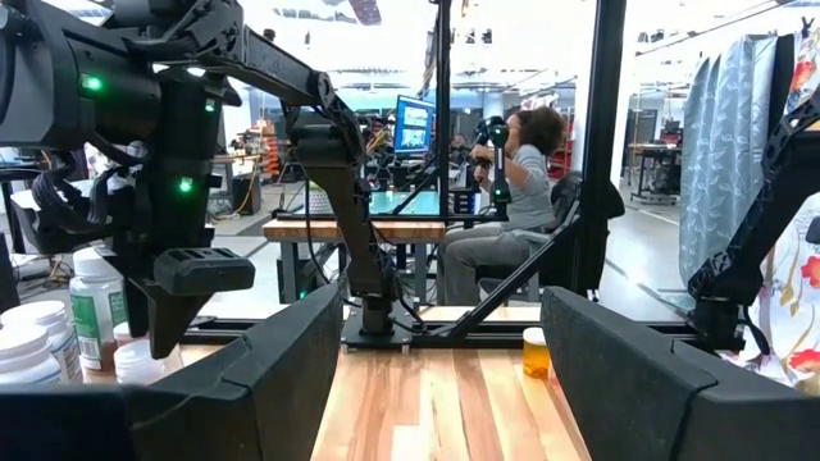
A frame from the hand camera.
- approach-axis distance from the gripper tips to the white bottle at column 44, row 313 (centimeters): 20.0
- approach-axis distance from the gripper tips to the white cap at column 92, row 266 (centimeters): 24.6
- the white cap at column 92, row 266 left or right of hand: left
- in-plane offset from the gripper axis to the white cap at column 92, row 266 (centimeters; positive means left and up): +30.5, -10.2
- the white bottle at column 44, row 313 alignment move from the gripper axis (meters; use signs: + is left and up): +0.317, -0.123
